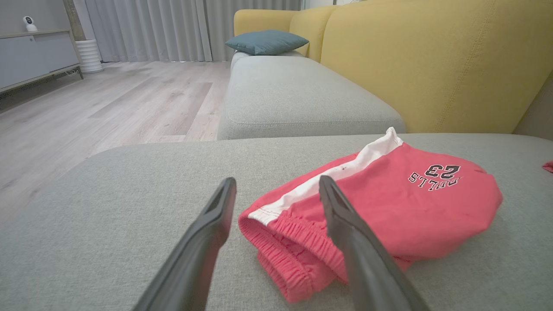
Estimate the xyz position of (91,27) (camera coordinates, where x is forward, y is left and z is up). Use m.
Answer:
(2.858, 2.643, 1.972)

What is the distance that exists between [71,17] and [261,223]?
141.48 inches

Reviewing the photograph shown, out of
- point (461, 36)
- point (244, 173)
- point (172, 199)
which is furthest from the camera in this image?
point (461, 36)

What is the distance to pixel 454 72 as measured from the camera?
0.520 metres

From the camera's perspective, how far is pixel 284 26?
242.9 centimetres

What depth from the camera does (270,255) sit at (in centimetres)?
16.5

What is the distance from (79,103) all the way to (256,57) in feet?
4.883

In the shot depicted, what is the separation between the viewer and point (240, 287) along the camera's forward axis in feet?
0.568

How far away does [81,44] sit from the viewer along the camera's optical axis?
7.566ft

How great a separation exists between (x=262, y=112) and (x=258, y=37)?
1.265 metres

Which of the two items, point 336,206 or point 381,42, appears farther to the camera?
point 381,42

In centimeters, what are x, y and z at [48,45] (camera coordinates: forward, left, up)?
(182.7, 213.3, 112.3)

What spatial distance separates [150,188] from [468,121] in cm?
76.6

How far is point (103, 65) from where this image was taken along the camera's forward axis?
9.624 feet

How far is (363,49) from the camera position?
0.924 m

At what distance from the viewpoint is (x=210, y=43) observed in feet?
10.601

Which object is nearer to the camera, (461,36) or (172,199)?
(172,199)

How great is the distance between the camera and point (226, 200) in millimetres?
88

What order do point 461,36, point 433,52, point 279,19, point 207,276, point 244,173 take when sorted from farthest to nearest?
point 279,19, point 433,52, point 461,36, point 244,173, point 207,276

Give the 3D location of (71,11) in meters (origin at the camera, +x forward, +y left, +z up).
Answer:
(2.237, 2.341, 1.765)

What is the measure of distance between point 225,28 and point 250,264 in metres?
3.744

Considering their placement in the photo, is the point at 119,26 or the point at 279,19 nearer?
the point at 279,19

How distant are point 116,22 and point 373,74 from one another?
12.391 feet
